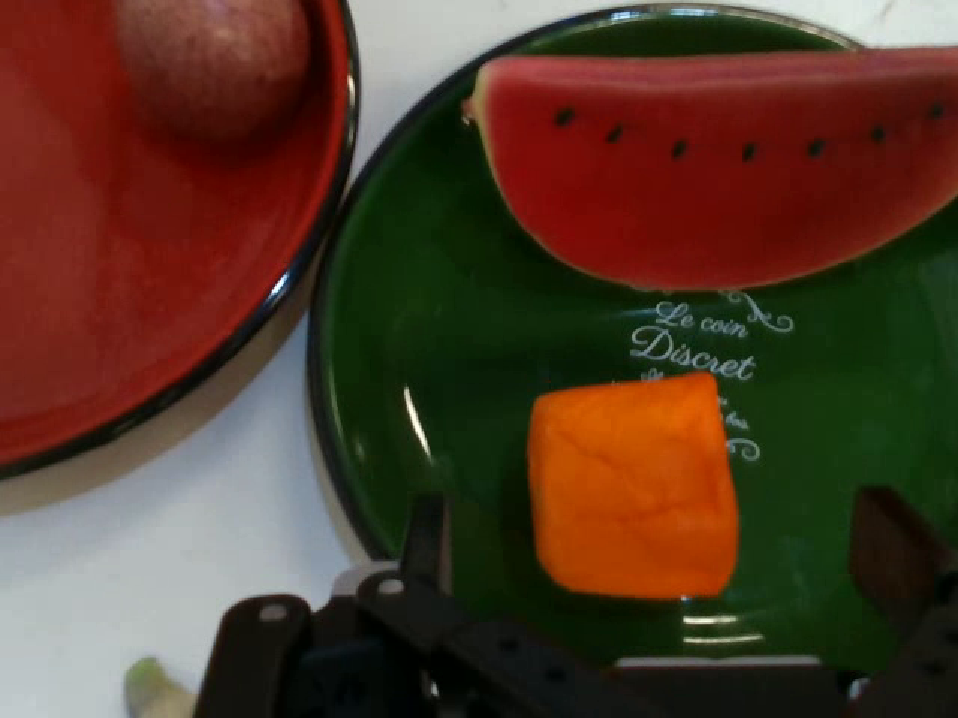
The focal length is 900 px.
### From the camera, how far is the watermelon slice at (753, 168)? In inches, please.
9.8

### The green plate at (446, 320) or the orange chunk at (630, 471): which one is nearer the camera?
orange chunk

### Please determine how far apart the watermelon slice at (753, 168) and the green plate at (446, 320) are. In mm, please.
103

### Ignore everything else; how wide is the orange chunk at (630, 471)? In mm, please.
48

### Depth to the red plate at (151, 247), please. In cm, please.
30.6

